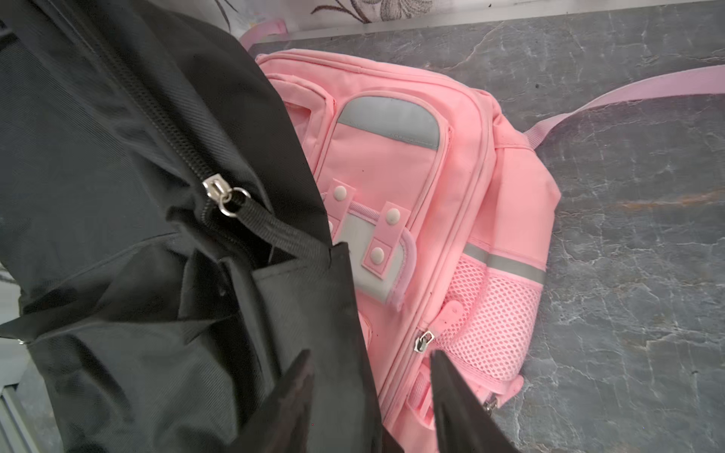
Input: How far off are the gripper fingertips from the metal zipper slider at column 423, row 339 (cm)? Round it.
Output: About 10 centimetres
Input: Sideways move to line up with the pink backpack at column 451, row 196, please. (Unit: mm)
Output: 62 millimetres to the right
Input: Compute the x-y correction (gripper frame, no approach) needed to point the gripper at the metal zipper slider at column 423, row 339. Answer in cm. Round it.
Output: 4 centimetres to the right, 7 centimetres down
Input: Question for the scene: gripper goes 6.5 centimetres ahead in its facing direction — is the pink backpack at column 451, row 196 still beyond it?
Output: Yes
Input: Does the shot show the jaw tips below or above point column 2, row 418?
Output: Above
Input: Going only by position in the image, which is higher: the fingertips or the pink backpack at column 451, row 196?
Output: The pink backpack at column 451, row 196
